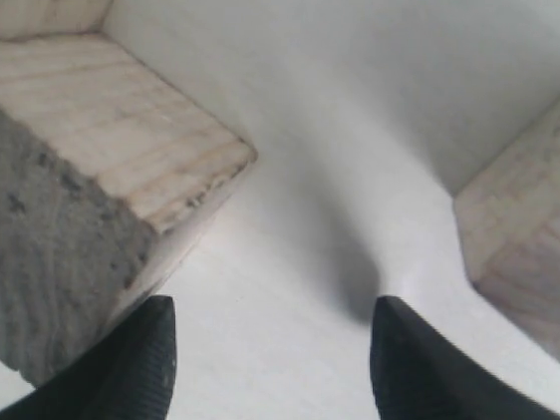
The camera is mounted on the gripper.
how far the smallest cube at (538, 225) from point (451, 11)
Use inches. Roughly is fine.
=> Looks like 2 inches.
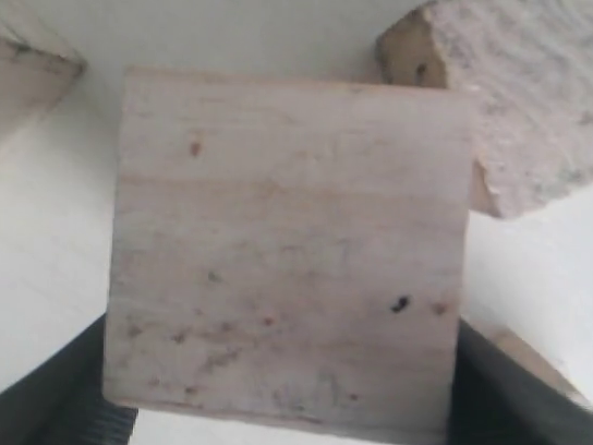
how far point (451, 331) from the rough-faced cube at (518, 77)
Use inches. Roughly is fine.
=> Looks like 2 inches.
